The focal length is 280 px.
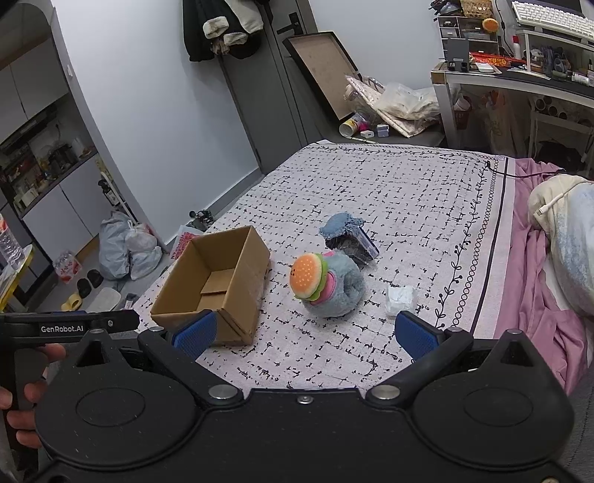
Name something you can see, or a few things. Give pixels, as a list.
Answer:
- cluttered desk (519, 74)
- bundled blanket (564, 237)

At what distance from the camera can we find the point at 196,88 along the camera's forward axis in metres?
1.44

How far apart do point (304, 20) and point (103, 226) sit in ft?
5.55

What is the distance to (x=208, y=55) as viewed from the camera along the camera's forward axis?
4.298 ft

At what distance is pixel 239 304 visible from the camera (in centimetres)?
40.3

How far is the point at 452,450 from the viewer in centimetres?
3.5

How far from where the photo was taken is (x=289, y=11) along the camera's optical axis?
1041mm

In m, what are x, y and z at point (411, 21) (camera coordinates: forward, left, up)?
(0.806, -0.440, 0.931)

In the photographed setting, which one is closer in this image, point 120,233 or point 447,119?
point 447,119

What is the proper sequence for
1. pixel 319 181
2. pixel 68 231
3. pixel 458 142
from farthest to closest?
pixel 68 231 > pixel 458 142 > pixel 319 181

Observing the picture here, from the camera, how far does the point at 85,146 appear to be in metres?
1.87

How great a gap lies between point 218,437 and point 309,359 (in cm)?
34.9

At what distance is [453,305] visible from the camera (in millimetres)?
363

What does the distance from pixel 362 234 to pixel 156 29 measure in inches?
66.03

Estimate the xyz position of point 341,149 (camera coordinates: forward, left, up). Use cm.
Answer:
(86.3, -11.8, 31.5)

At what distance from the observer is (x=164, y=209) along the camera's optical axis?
1.50 m

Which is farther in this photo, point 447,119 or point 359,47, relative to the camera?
point 359,47

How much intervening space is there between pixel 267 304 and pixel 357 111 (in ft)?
3.00
